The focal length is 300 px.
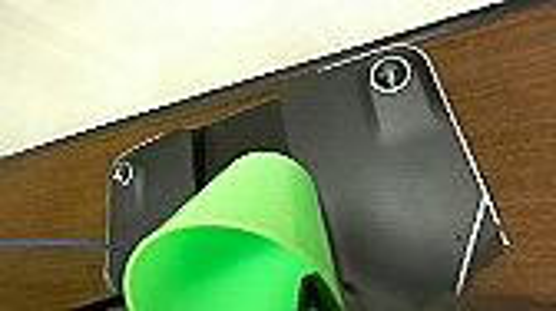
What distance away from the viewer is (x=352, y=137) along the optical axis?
0.431m

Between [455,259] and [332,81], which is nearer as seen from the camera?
[455,259]

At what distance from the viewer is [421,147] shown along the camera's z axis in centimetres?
39.1

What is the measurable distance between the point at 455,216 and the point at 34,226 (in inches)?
45.06

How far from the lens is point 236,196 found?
142 mm

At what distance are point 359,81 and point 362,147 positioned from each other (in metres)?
0.101

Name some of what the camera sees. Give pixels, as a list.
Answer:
- bright green bowl [236, 243]

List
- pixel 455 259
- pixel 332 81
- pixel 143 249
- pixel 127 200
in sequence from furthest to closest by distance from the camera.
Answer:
pixel 127 200 > pixel 332 81 > pixel 455 259 > pixel 143 249

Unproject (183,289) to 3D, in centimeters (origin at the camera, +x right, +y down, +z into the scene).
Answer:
(-4.8, 6.9, 15.4)

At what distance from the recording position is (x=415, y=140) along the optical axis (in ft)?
1.300

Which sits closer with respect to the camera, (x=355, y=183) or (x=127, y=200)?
(x=355, y=183)

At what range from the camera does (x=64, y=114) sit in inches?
39.42

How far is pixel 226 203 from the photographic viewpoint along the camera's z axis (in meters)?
0.134

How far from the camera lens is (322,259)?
0.419 ft

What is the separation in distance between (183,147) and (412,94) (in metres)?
0.406

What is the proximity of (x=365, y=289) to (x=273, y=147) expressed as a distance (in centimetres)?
26.3

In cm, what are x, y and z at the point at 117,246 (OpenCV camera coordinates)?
(-31.2, 17.8, 58.2)

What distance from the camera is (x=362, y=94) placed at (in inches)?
17.22
